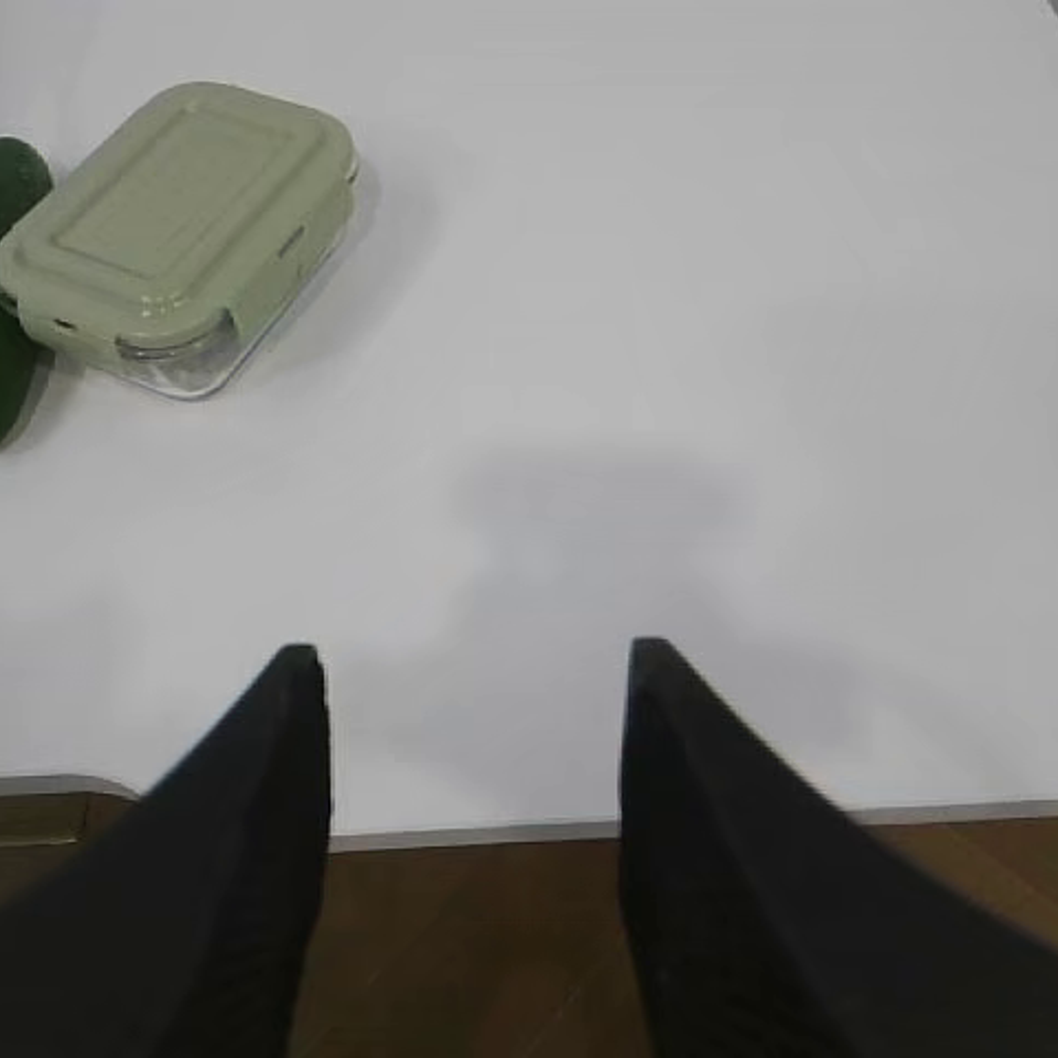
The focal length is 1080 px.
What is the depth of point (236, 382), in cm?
44.4
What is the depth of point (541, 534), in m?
0.395
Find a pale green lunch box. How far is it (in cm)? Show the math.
Pixel: (162, 258)
Edge pixels: (70, 353), (312, 111)
Apparent size = sqrt((312 - 70)**2 + (353 - 111)**2) = 342 px
Physical size ~ 14.0 cm
Depth = focal length * physical size / apparent size = 1080 * 14.0 / 342 = 44.2 cm
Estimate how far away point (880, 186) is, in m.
0.488
